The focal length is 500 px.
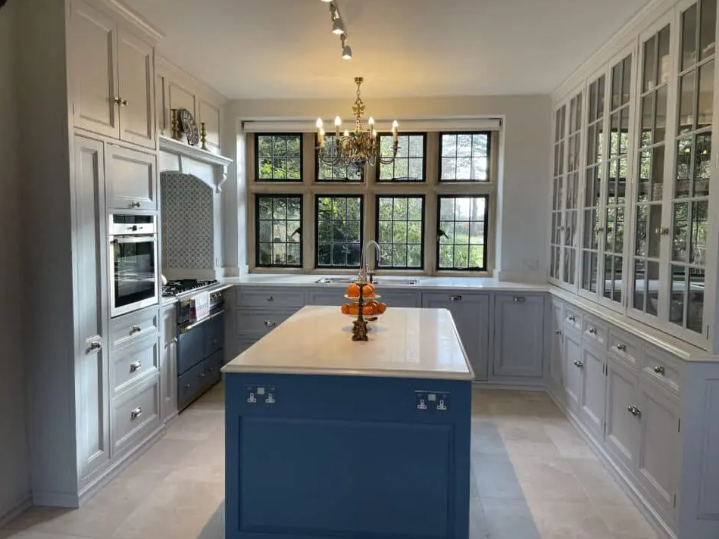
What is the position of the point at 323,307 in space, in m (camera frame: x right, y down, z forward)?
(-0.26, 0.27, 3.49)

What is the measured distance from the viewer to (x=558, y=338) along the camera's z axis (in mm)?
4214

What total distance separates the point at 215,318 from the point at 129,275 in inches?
62.1

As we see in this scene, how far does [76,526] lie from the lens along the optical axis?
96.6 inches

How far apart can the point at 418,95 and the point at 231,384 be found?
363cm

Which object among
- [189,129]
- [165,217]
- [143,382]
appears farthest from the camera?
[165,217]

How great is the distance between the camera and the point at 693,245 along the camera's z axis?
91.2 inches

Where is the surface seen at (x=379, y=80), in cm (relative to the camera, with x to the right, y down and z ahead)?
(18, -164, 429)

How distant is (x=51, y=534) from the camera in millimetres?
2389

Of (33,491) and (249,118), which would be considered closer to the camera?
(33,491)

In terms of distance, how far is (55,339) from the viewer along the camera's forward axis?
255 cm

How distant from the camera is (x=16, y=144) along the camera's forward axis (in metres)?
2.49

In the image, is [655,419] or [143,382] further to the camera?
[143,382]

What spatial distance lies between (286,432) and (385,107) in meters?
3.64

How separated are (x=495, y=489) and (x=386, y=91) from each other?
138 inches

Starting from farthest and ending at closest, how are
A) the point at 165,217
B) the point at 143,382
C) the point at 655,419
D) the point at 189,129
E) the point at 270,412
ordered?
the point at 165,217 > the point at 189,129 > the point at 143,382 > the point at 655,419 > the point at 270,412

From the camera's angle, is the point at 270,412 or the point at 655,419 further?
the point at 655,419

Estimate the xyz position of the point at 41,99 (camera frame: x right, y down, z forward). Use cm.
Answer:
(-159, -85, 248)

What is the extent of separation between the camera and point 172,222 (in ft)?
16.0

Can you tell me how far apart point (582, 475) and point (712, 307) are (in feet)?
4.52

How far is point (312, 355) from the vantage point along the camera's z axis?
7.28 feet

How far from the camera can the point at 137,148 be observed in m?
3.11

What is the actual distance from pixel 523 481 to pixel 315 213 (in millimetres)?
3418
